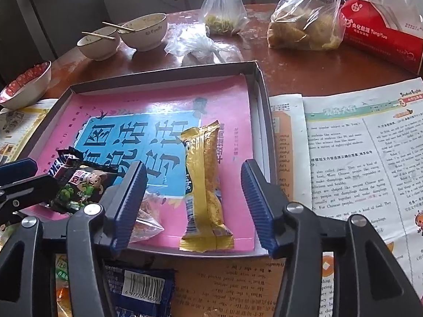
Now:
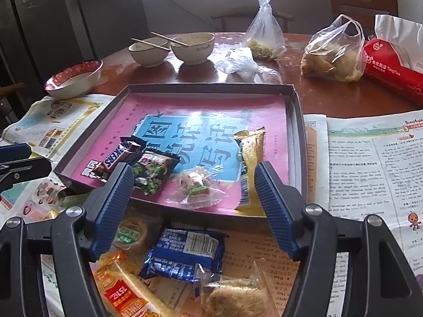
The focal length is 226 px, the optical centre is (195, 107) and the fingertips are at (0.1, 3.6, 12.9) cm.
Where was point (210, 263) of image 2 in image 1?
[154, 309]
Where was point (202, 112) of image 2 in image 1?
[149, 107]
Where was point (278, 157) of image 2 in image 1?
[240, 159]
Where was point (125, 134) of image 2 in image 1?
[65, 145]
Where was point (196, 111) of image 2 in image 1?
[142, 107]
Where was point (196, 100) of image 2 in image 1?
[144, 92]
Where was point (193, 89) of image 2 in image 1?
[139, 80]
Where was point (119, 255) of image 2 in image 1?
[61, 294]
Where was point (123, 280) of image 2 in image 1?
out of view
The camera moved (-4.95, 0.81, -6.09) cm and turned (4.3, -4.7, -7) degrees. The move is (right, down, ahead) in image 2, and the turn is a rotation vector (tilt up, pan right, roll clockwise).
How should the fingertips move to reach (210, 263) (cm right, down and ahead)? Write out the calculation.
Same point in image 1: (154, 309)
Lens distortion: too large to triangulate
Depth by eye ≈ 15.7 cm
Right of the camera ≈ 1.3 cm
Down from the camera ≈ 13.2 cm
Offset = (right, down, depth) − fingertips = (1.3, 13.2, 15.7) − (0.1, 3.6, 12.9) = (1.2, 9.6, 2.8) cm
Between the fingers? no
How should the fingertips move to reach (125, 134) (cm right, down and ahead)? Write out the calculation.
Same point in image 1: (65, 145)
Lens distortion: too large to triangulate
Depth by eye ≈ 34.4 cm
Right of the camera ≈ -11.0 cm
Down from the camera ≈ 4.4 cm
Offset = (right, down, depth) − fingertips = (-11.0, 4.4, 34.4) − (0.1, 3.6, 12.9) = (-11.1, 0.8, 21.5) cm
Between the fingers? no
